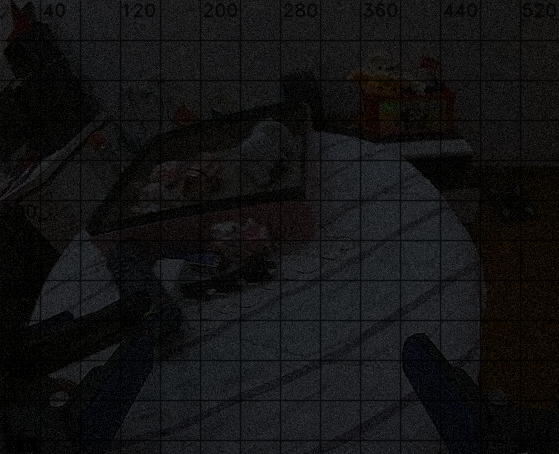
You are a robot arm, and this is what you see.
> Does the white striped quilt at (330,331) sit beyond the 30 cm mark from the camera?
No
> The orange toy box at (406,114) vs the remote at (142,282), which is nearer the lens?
The remote
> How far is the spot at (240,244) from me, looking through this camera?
Around 27.3 cm
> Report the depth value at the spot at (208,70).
Around 108.5 cm
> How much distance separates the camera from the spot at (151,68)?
Around 107.2 cm
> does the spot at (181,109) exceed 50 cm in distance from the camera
Yes
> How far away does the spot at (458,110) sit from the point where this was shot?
Around 107.4 cm
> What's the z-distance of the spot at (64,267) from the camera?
Around 36.7 cm
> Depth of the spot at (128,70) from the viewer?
Around 107.3 cm
